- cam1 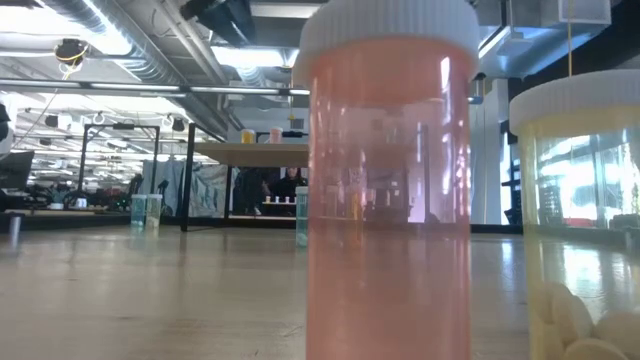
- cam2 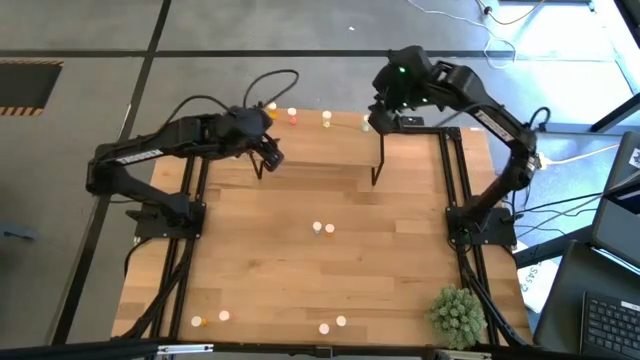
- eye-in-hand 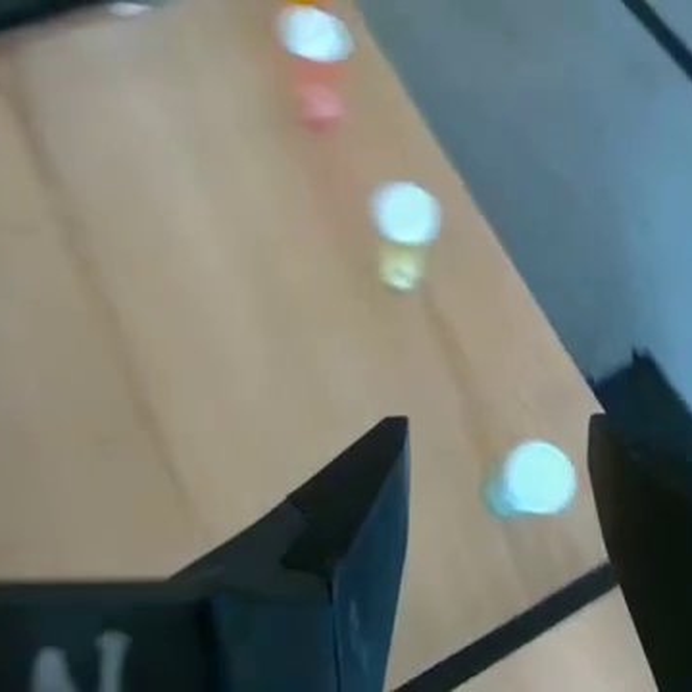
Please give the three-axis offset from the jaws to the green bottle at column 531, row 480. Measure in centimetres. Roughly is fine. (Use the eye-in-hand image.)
3cm to the right; 8cm down; 11cm forward.

